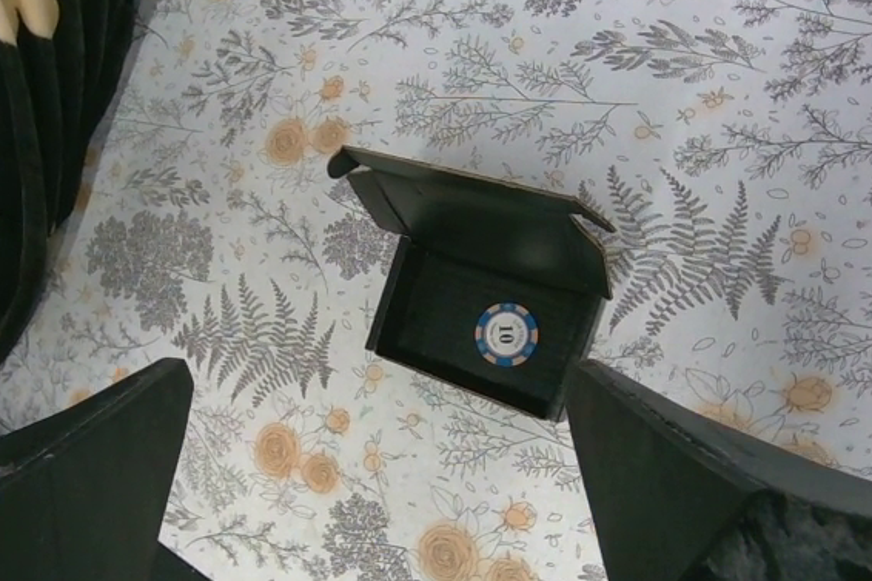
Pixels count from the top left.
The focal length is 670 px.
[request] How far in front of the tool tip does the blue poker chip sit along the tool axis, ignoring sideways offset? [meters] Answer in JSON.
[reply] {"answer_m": 0.168}
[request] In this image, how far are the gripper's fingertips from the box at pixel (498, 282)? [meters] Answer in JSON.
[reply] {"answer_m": 0.290}
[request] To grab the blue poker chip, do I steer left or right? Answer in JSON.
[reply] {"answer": "right"}
